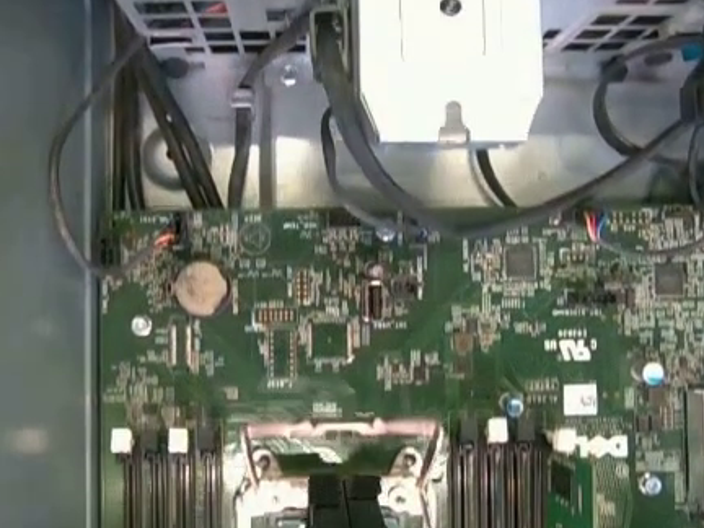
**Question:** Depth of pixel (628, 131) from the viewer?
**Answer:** 27.3 cm.

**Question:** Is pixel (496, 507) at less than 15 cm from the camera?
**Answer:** No.

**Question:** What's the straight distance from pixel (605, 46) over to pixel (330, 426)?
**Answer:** 18.3 cm.

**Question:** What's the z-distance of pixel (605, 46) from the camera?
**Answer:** 25.8 cm.

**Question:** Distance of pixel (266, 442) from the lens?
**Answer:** 24.7 cm.

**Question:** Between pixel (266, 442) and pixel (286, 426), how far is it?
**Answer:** 1.0 cm.

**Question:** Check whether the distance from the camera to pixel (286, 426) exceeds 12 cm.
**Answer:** Yes.

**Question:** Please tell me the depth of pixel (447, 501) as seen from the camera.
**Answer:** 25.1 cm.

